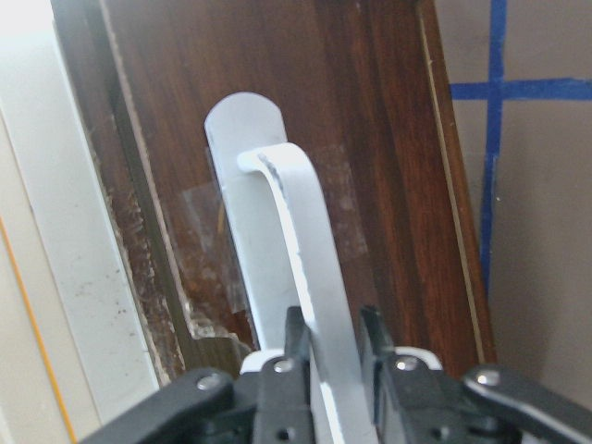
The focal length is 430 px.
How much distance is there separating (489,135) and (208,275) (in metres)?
0.178

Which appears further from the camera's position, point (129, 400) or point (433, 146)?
point (433, 146)

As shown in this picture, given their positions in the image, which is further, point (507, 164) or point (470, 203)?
point (470, 203)

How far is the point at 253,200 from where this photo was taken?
6.32 inches

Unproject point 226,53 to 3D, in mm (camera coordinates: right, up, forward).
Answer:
(-36, 78, 202)

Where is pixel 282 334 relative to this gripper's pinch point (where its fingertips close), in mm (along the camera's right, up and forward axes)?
(-19, -5, 5)

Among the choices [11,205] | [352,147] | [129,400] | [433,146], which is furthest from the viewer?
[433,146]

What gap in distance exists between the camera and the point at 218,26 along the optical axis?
0.199 m

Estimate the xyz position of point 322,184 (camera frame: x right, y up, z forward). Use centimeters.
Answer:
(1.0, 1.9, 23.1)

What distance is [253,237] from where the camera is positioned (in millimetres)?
161

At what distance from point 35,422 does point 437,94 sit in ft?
0.866

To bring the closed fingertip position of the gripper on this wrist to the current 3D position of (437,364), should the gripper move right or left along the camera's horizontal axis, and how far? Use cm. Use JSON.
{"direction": "right", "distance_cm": 2.3}

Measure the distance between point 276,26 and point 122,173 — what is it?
4.07 inches

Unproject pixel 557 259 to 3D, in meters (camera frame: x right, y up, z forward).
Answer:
(0.140, -0.022, 0.238)

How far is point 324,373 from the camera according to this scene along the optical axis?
0.137 metres

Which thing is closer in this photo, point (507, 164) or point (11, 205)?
point (11, 205)

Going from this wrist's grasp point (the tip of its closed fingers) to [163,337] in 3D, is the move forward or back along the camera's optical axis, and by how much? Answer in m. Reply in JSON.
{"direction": "forward", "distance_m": 0.035}

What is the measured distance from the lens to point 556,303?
246 mm

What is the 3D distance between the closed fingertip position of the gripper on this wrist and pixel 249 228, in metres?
0.047

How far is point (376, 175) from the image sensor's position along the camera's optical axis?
0.809 ft

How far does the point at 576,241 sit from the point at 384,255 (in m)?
0.099

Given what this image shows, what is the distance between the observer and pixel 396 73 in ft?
0.820

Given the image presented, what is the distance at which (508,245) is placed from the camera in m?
0.262

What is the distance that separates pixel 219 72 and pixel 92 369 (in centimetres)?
14.4

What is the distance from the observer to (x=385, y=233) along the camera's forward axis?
250 millimetres

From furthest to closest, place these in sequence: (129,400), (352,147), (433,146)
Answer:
(433,146)
(352,147)
(129,400)

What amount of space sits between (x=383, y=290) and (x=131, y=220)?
0.466ft
